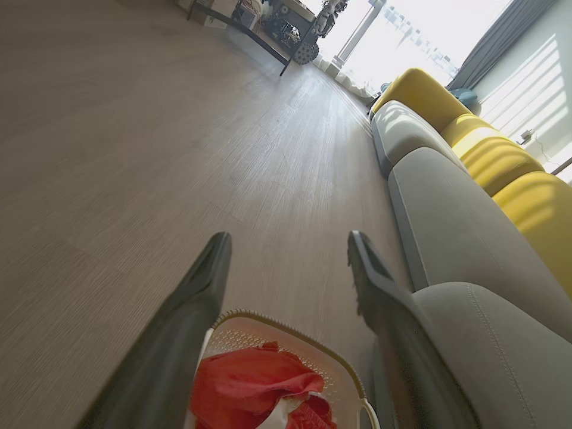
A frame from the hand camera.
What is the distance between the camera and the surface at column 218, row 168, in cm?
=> 97.3 cm.
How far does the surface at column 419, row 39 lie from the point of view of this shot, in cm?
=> 332.3 cm.
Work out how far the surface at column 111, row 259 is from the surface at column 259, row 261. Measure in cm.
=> 34.8 cm.
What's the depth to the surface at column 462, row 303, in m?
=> 0.577 m.
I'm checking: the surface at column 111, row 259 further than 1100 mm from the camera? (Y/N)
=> N.
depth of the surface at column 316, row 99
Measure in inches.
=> 93.9 in.
